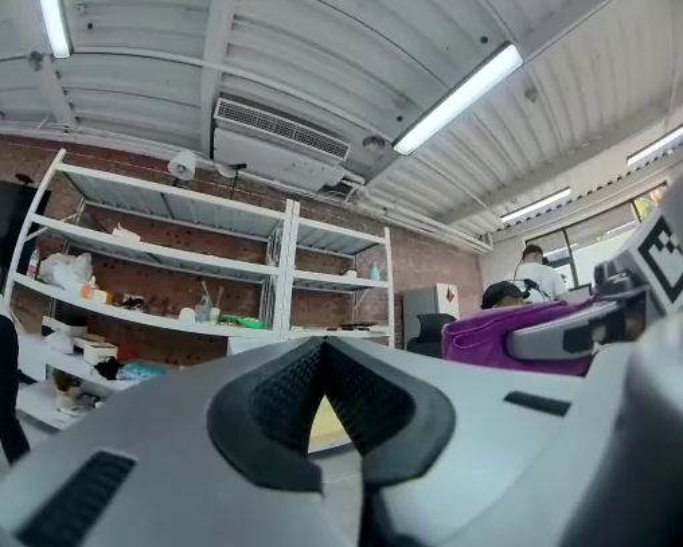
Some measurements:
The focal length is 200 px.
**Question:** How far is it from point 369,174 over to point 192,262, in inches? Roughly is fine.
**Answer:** Somewhere around 86 in.

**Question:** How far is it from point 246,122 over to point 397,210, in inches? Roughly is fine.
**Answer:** Somewhere around 81 in.

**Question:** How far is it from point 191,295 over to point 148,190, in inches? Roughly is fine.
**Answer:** Somewhere around 38 in.

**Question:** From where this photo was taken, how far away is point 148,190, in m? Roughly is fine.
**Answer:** Maybe 0.99 m.

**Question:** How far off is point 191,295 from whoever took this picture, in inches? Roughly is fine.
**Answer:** The camera is 61 in from point 191,295.

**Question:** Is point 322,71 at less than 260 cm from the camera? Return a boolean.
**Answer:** true

